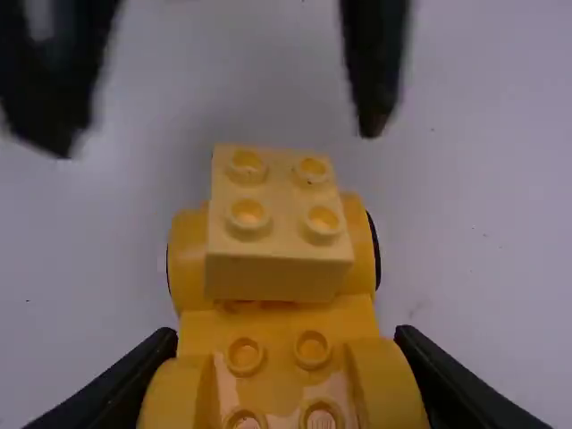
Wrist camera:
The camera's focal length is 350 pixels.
Assess if pixel (437,273) is at a larger distance from the camera than the pale yellow block at (273,219).
yes
Assess if pixel (258,219) is at a larger distance from the camera than pixel (483,281).
no
Assess if pixel (102,299) is at a larger distance from the camera than pixel (206,253).
yes
Assess if pixel (357,381) is at a larger distance from the camera than pixel (498,261).
no
How far is pixel (498,261) to the pale yellow block at (273,219)? A rough figure will do. Use a full sentence.
The direct distance between pixel (498,261) and the pale yellow block at (273,219) works out to 88 millimetres.
need distance pixel (483,281) to pixel (102,299)
A rough figure will do. Use a full sentence.
Going straight from pixel (483,281) to pixel (102,299) covers 129 millimetres.
